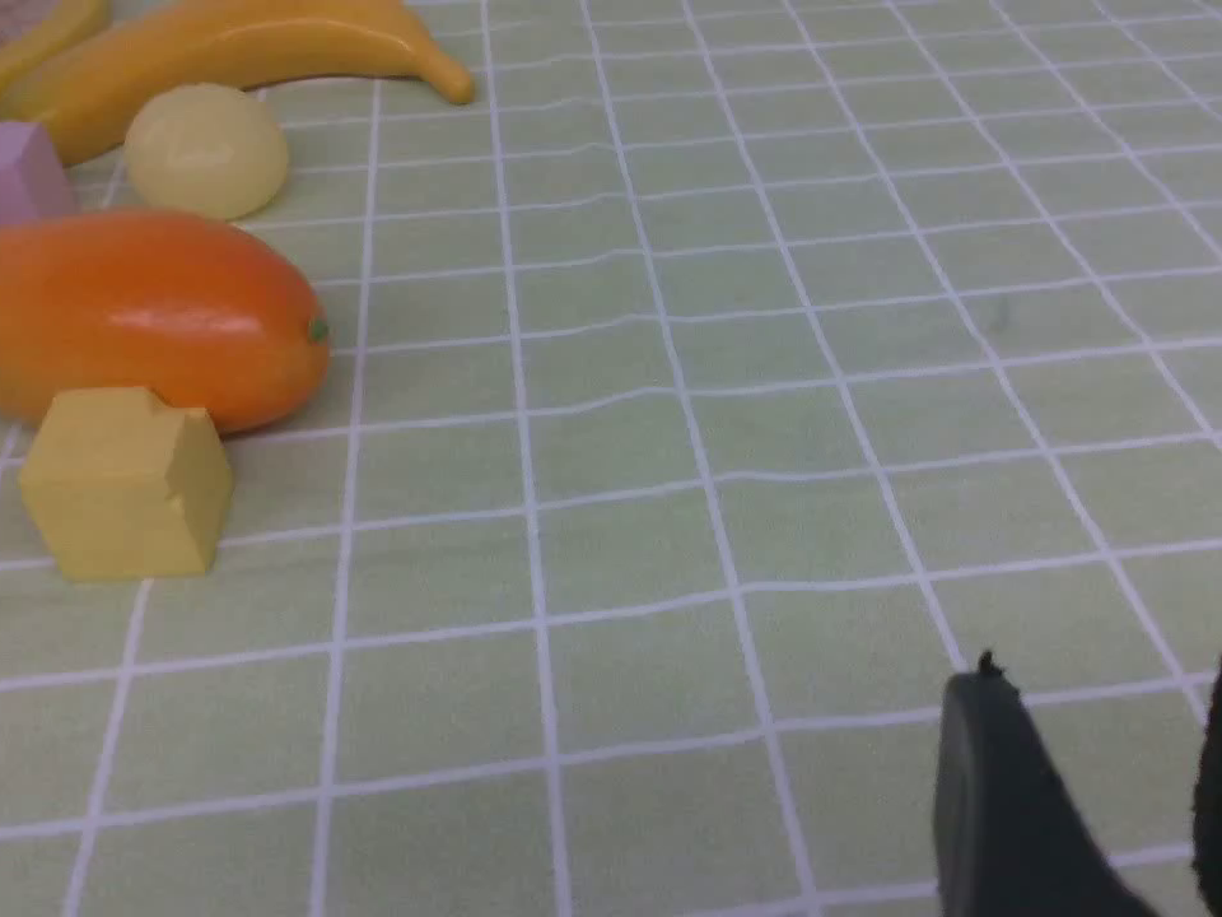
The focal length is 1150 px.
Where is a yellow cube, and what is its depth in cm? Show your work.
Location: (126, 473)
Edge pixels: (121, 389), (130, 577)
Apparent size = √((130 − 121)² + (577 − 389)²) = 188 px
Real size ≈ 4.8 cm
Depth = focal length × real size ÷ apparent size = 1150 × 4.8 ÷ 188 = 29.4 cm
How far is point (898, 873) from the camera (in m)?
0.24
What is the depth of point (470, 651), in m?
0.28
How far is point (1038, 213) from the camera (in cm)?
41.7
